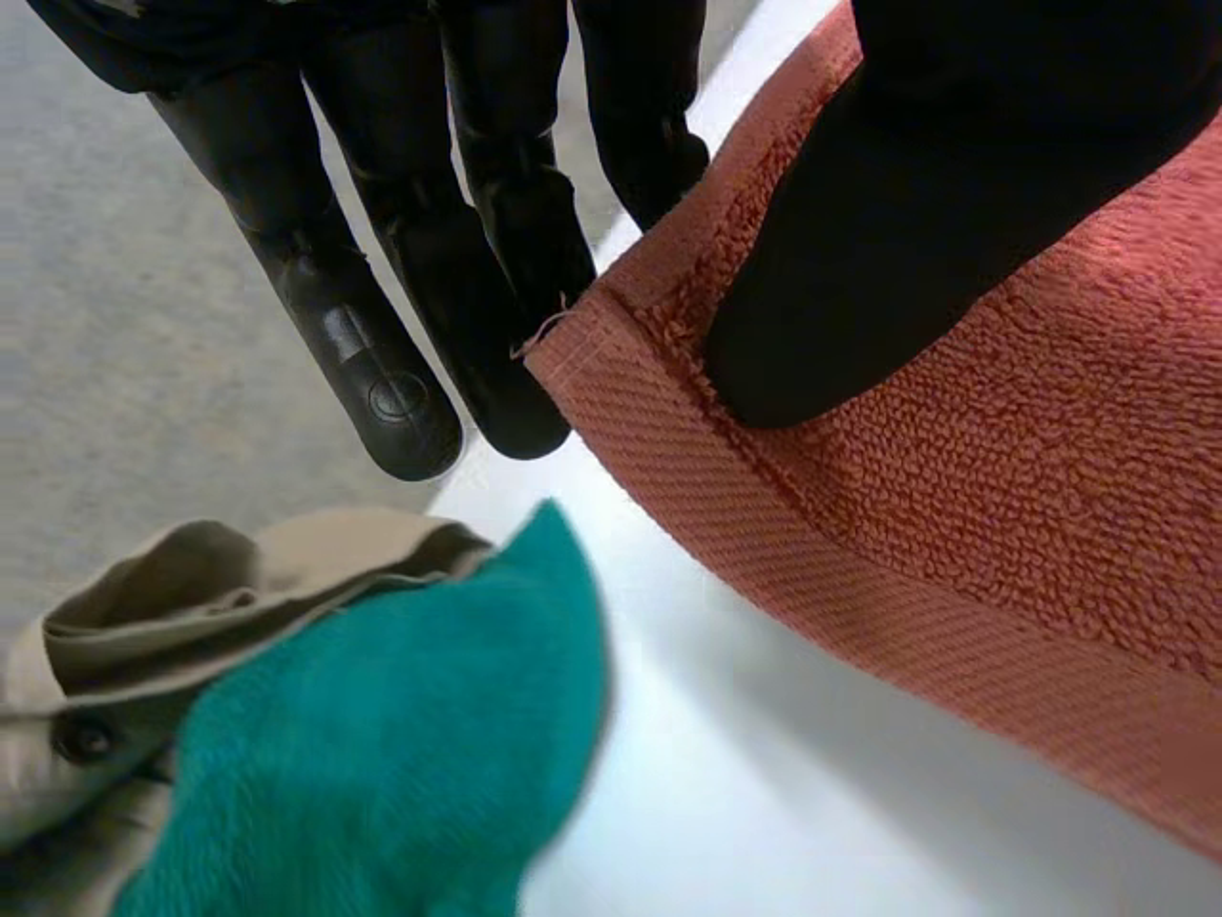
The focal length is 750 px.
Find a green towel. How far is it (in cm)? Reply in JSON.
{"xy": [388, 765], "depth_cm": 21.2}
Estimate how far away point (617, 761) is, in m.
0.24
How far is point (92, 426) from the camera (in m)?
0.51
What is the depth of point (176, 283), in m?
0.51
